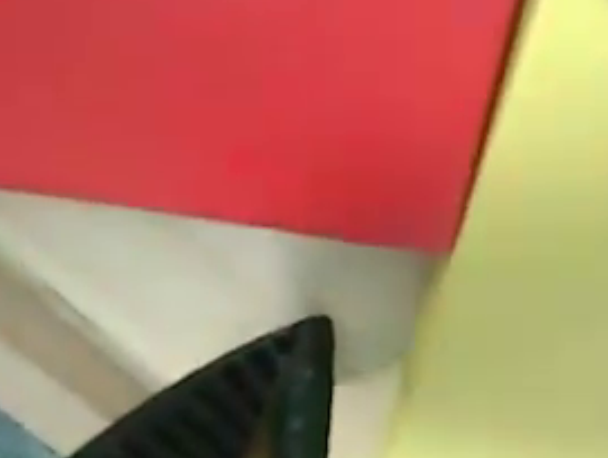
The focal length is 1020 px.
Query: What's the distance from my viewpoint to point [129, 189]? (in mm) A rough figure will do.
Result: About 119 millimeters
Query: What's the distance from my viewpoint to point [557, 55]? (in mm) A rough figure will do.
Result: About 102 millimeters
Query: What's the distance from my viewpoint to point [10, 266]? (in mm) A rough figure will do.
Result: About 133 millimeters
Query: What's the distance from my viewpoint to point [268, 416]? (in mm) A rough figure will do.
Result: About 111 millimeters
